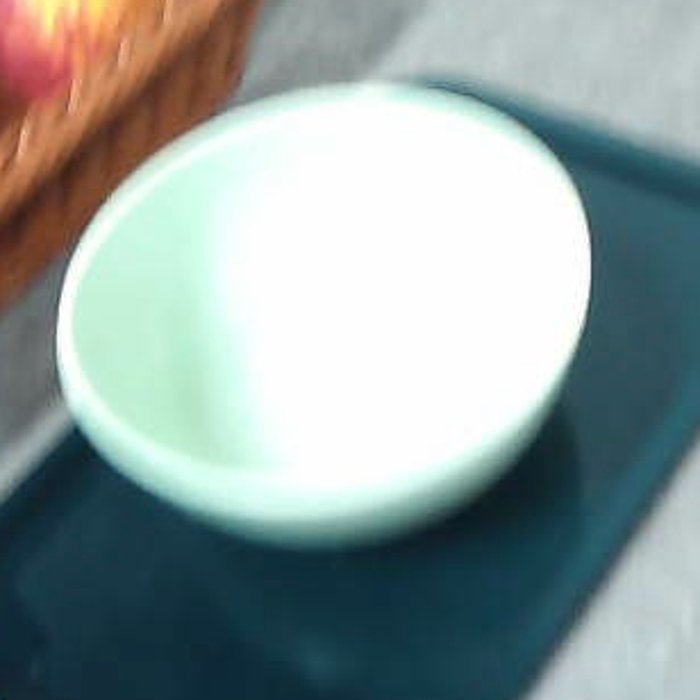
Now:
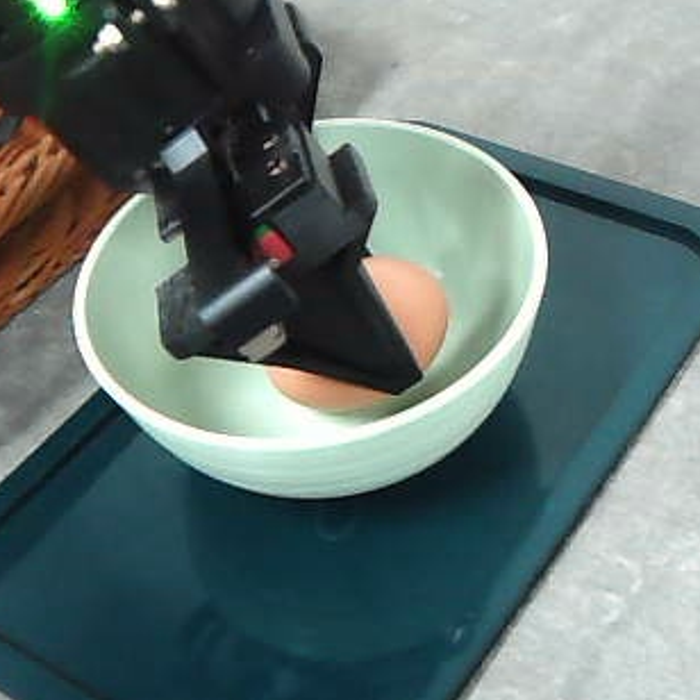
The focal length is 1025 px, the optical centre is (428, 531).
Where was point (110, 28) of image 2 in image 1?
moved
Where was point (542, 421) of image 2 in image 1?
[585, 437]
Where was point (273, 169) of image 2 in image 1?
moved
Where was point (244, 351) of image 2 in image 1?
moved
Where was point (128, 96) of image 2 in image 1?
moved
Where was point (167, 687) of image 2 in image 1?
out of view
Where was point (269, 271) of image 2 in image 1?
moved
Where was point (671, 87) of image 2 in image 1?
out of view
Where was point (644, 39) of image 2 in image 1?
out of view
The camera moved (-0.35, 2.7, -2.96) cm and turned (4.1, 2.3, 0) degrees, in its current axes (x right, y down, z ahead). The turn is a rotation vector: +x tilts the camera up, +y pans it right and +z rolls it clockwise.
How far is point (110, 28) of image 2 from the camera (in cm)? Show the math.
Same point in image 1: it moved, so can't triangulate
Estimated depth ≈ 21.0 cm
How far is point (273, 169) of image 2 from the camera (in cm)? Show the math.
Same point in image 1: it moved, so can't triangulate
Estimated depth ≈ 23.2 cm
